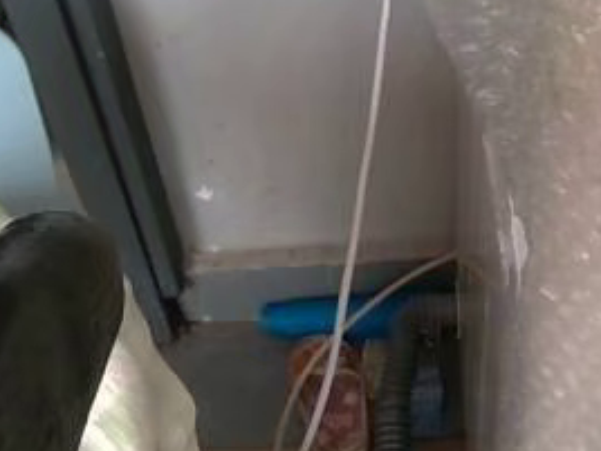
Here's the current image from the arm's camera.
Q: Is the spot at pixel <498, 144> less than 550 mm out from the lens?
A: yes
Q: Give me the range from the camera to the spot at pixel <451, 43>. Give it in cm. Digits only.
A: 28.3
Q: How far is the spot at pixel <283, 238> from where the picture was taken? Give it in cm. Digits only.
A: 103.6
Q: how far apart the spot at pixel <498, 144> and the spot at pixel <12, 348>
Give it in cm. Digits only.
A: 26.3
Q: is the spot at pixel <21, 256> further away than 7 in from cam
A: no
